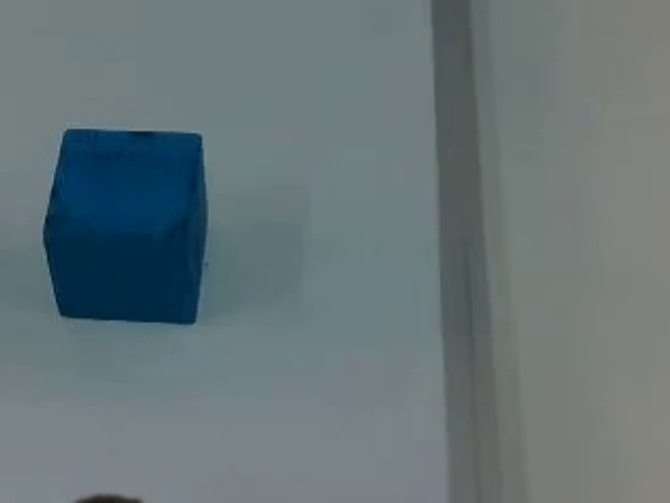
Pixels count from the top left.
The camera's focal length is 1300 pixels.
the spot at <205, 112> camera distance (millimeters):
538
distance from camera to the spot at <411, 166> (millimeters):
519
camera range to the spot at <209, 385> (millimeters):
453
